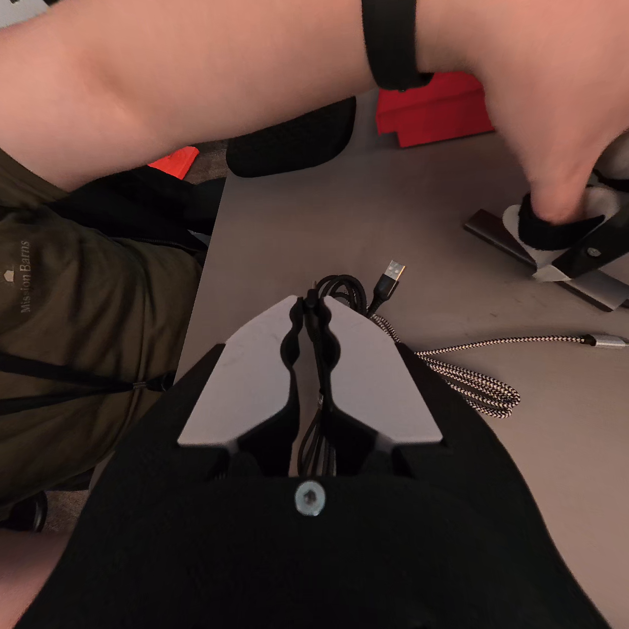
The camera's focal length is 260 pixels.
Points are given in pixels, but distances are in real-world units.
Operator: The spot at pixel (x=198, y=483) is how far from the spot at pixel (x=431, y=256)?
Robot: 25.4 centimeters
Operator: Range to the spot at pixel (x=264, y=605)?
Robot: 3.8 centimeters
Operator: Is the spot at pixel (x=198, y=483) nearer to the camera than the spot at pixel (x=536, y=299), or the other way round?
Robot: The spot at pixel (x=198, y=483)
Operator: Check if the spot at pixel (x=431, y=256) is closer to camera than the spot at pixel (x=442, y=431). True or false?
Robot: False
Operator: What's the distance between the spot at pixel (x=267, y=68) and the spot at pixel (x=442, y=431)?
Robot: 16.2 centimeters
